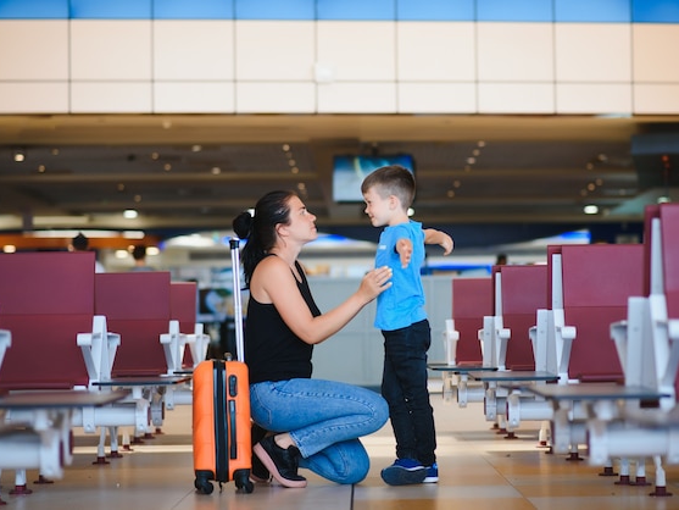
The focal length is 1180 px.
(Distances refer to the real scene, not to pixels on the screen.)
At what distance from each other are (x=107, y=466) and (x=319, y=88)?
10895 mm

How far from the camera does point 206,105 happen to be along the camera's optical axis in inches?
665

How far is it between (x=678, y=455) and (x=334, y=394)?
2082 millimetres

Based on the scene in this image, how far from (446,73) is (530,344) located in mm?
9754

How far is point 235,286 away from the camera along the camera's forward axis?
531 centimetres

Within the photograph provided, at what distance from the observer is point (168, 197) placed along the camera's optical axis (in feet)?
88.4

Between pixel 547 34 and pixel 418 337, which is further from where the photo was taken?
pixel 547 34

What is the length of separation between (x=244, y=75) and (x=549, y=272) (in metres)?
11.1

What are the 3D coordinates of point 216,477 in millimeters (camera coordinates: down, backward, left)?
(946, -5024, 524)

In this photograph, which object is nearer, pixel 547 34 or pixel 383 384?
pixel 383 384

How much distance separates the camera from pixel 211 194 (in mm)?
26523

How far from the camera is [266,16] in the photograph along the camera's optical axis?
17.1 meters

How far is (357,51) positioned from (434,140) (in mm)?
3174

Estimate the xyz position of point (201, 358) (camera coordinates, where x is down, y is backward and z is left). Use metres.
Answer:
(0.81, -9.31, 1.09)

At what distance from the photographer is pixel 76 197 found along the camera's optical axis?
2634cm

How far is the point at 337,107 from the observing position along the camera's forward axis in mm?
16907

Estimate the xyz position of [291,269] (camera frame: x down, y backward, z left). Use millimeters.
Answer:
(64, -5381, 217)

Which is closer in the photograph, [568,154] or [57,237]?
[568,154]

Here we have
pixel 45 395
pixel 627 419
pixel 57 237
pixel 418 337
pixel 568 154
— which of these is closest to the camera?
pixel 627 419

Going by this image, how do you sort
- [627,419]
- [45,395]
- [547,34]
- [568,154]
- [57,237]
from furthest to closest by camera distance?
[57,237] → [568,154] → [547,34] → [45,395] → [627,419]

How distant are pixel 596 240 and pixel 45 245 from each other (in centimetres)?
1362

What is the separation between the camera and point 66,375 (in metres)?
5.82

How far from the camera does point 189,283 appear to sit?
32.1ft
